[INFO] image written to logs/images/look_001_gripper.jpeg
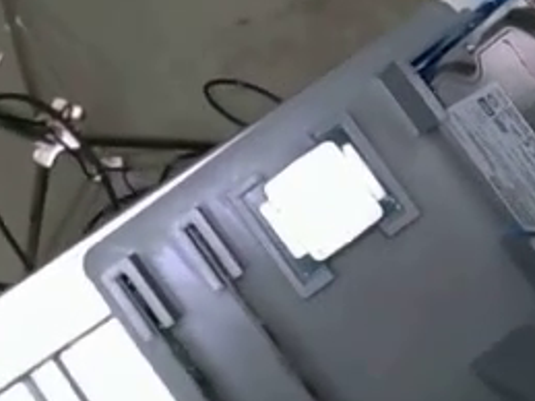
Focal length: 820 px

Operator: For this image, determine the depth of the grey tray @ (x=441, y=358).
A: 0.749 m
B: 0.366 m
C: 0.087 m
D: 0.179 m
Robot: B
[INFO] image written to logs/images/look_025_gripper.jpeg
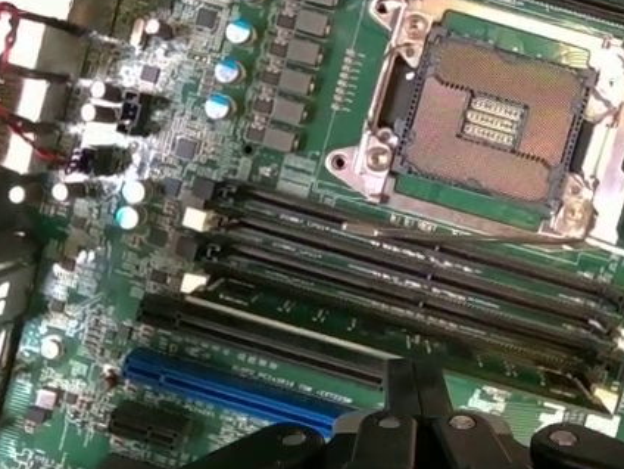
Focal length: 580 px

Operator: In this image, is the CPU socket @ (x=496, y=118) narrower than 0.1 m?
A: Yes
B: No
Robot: A
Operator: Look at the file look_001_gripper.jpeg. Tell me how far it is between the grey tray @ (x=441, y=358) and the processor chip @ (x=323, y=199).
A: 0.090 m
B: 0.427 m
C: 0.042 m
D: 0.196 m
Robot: A
